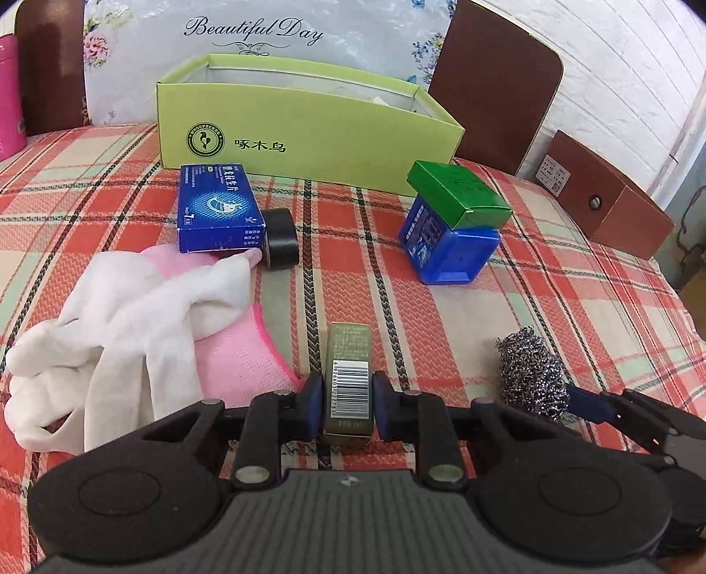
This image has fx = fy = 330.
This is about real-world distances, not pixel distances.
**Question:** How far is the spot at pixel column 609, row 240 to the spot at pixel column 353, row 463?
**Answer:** 53 centimeters.

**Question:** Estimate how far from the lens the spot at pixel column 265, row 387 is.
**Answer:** 15 centimeters.

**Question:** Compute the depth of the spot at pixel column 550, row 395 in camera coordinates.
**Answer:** 16 centimeters.

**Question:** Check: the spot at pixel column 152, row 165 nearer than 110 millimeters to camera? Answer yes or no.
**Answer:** No.

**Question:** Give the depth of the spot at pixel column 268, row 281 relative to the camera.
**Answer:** 21 centimeters.

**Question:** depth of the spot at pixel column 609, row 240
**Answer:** 41 centimeters.

